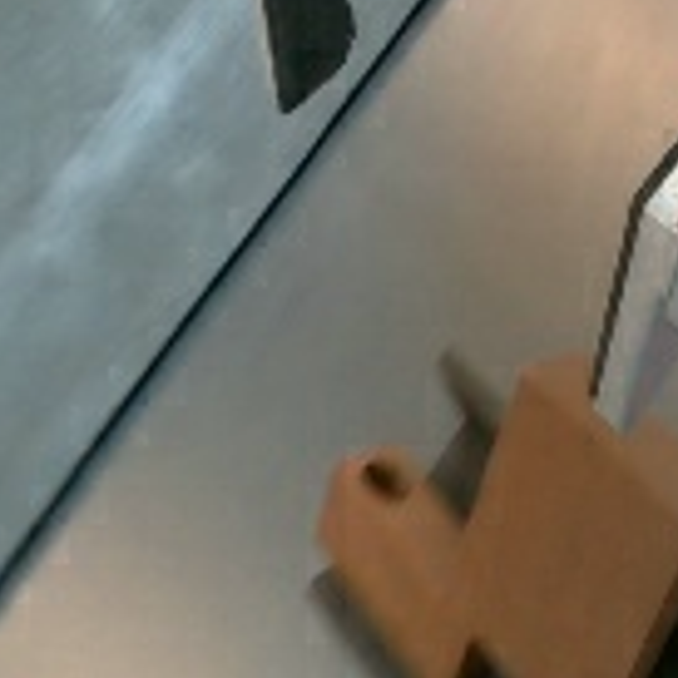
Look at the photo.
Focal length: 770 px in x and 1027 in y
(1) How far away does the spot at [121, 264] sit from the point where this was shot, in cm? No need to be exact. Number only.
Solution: 40
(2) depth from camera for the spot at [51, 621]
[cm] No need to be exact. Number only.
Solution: 38
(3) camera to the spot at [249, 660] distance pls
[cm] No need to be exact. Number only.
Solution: 33
